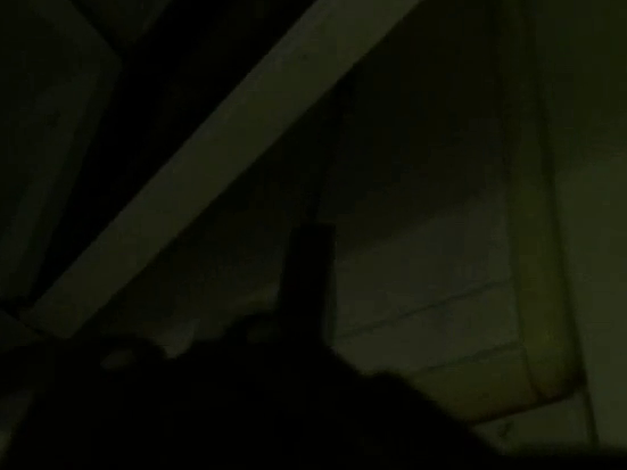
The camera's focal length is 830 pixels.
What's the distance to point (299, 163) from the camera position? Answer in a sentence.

The camera is separated from point (299, 163) by 51.0 centimeters.

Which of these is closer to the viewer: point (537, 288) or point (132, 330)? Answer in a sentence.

In the comparison between point (537, 288) and point (132, 330), the closer to the camera is point (537, 288).

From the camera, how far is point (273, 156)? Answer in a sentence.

Relative to the camera, point (273, 156) sits at a depth of 53.3 centimeters.

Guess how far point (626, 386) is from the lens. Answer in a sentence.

By my estimate, point (626, 386) is 29.8 centimeters from the camera.

